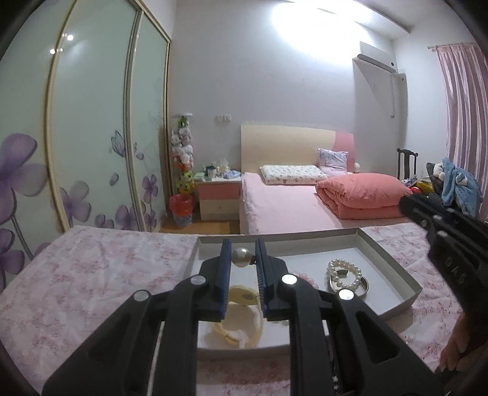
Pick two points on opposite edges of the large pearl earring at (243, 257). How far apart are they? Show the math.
Real size: about 1.3 cm
Edges: (243, 247), (243, 267)
Size in the image = 267 - 247 = 20 px
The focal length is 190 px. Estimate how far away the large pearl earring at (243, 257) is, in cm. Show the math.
Distance = focal length * real size / size in the image = 190 * 1.3 / 20 = 12.3 cm
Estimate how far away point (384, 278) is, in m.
0.230
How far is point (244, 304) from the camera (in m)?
0.207
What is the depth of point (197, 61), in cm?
176.7
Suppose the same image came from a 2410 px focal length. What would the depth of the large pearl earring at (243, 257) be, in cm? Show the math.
Distance = focal length * real size / size in the image = 2410 * 1.3 / 20 = 156.7 cm
